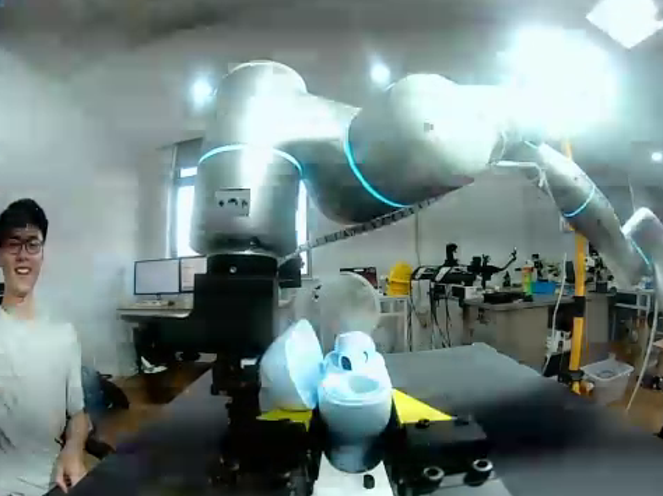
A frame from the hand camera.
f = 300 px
| distance between the surface at (179, 365) and the case at (343, 384) | 318 centimeters |
| distance between the surface at (227, 211) and the surface at (379, 263) | 269 centimeters |
| distance between the surface at (432, 319) and the surface at (221, 243) | 226 centimeters |
| distance between the surface at (438, 241) and the surface at (507, 474) | 278 centimeters |
| the surface at (221, 243) depth estimate | 21 centimeters |
